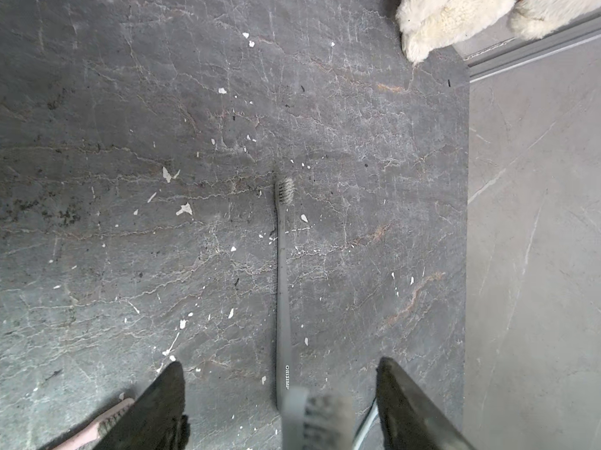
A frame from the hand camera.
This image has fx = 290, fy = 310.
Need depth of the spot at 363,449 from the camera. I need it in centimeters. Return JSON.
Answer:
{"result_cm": 32.0}
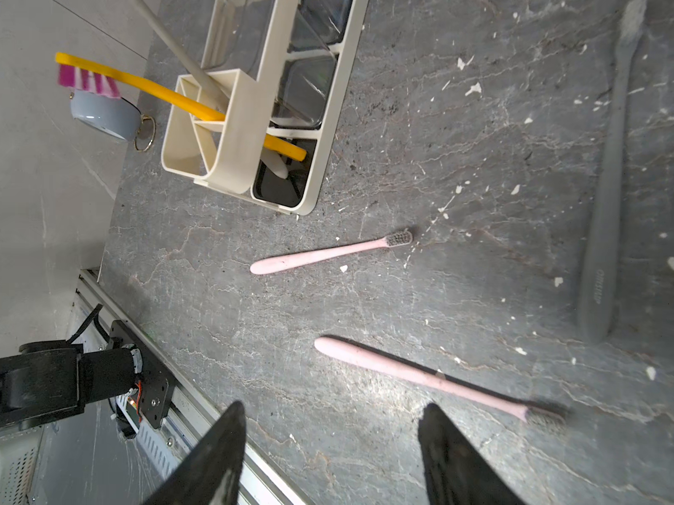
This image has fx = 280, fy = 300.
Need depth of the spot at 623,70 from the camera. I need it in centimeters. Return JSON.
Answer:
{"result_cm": 17.1}
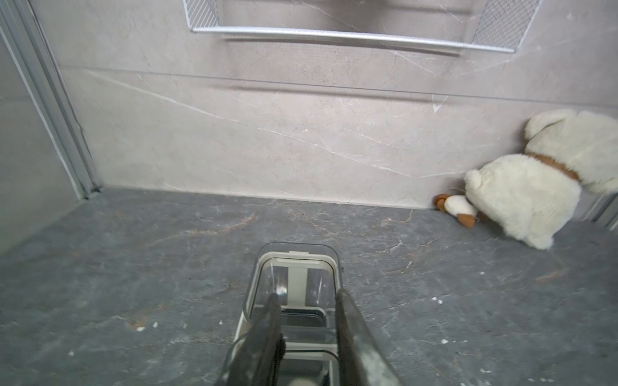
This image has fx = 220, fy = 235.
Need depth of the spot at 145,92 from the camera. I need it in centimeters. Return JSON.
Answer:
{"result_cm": 43.1}
